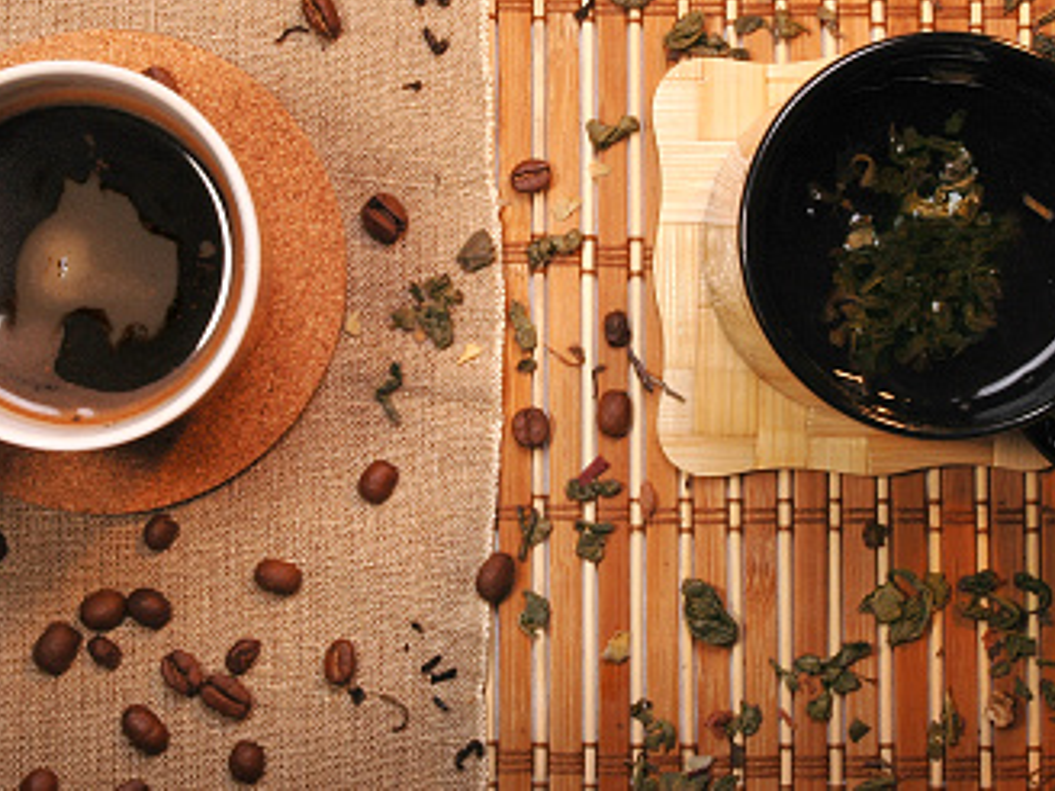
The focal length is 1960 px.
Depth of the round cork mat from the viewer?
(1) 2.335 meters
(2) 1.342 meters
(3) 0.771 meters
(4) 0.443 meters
4
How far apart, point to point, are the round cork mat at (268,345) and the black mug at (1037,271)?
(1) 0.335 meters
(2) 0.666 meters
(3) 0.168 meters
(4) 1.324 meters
3
